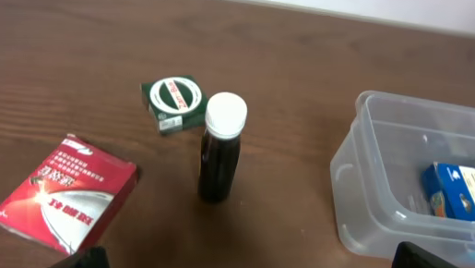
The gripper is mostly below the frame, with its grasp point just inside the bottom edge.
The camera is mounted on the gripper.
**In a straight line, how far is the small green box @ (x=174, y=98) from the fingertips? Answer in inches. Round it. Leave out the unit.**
10

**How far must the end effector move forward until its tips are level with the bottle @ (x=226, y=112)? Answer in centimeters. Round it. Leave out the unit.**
14

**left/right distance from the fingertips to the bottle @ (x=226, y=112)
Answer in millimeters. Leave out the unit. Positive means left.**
12

